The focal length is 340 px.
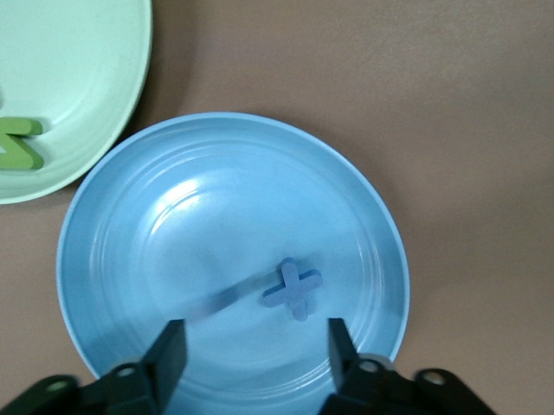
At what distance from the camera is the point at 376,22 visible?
17.7 cm

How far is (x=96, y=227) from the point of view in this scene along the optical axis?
0.193 m

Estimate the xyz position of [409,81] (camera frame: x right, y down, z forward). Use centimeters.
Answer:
(7.1, -6.9, 18.1)

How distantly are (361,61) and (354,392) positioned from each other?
6.29 inches

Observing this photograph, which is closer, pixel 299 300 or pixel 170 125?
pixel 170 125

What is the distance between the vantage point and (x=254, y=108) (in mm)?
190

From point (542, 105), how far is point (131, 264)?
0.823ft

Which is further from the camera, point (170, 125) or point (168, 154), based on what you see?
point (168, 154)

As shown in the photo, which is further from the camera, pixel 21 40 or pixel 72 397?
pixel 21 40

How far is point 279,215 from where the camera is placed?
0.195m

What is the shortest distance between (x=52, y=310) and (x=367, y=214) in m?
0.217

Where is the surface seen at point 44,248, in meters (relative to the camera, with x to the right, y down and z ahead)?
(-0.153, 0.026, 0.217)

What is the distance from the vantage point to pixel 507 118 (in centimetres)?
18.1

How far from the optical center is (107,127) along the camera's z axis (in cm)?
18.2

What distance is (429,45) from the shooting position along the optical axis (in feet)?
0.580

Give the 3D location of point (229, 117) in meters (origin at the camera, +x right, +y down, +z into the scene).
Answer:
(-0.023, -0.044, 0.160)

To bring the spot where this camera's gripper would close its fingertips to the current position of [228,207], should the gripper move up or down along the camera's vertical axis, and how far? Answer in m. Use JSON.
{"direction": "up", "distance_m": 0.060}

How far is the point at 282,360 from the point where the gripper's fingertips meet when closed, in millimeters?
62

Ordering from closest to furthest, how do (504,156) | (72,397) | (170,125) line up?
(72,397) → (170,125) → (504,156)

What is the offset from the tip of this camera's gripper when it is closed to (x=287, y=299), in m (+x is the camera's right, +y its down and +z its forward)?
(0.016, -0.007, 0.030)

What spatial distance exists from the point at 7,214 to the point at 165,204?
0.110 m

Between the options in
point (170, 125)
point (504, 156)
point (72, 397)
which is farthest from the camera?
point (504, 156)

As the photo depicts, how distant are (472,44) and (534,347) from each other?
0.183 meters

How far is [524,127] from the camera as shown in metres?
0.181

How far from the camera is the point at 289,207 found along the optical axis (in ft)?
0.634

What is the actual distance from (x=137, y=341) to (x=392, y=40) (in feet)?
0.770

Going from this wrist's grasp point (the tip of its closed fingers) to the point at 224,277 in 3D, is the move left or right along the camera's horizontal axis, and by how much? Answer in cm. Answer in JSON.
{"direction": "left", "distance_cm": 2.2}
